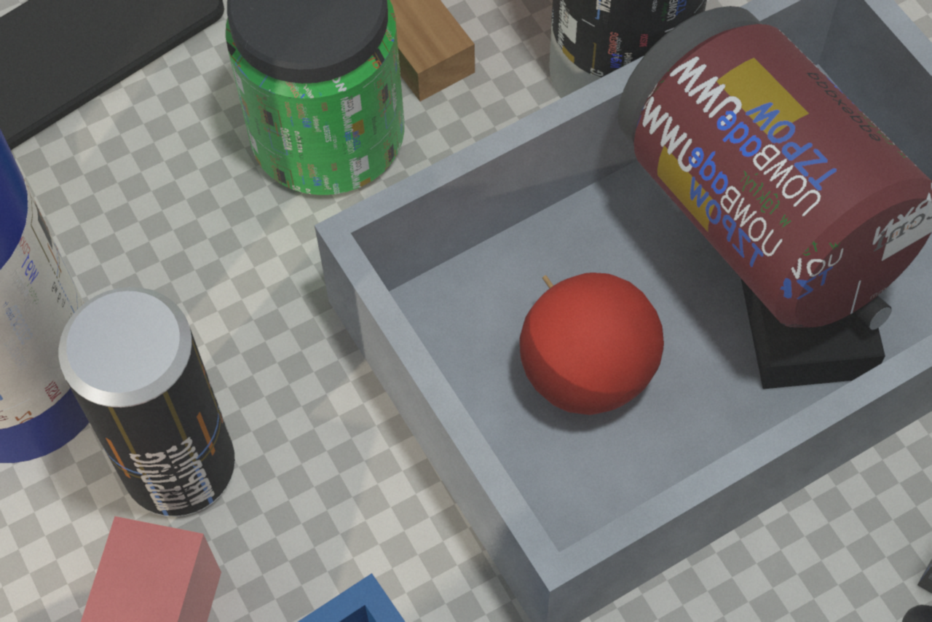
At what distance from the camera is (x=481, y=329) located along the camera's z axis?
0.80m

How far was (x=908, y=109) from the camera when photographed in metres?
0.81

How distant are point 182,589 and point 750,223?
0.28m

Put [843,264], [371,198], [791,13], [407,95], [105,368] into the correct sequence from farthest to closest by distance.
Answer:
[407,95]
[791,13]
[371,198]
[843,264]
[105,368]

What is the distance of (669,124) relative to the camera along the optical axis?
73.0 cm

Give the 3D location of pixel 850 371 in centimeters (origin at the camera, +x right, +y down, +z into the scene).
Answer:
(18.1, 2.9, 77.7)

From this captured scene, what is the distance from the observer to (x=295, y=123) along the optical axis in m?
0.78

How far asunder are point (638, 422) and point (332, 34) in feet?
0.75

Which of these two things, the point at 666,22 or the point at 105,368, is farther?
the point at 666,22

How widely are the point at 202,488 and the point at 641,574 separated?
20.0 cm

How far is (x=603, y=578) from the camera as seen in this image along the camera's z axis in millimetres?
700

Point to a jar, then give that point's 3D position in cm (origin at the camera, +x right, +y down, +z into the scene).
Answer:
(775, 166), at (13.1, -6.1, 69.6)

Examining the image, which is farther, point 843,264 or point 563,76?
point 563,76

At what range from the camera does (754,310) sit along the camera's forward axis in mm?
787

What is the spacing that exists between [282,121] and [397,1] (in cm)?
12.3

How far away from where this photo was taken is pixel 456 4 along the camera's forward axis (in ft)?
2.94

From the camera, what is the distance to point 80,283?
0.82 meters

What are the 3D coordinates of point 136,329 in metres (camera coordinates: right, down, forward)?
(-0.131, 0.007, 0.659)
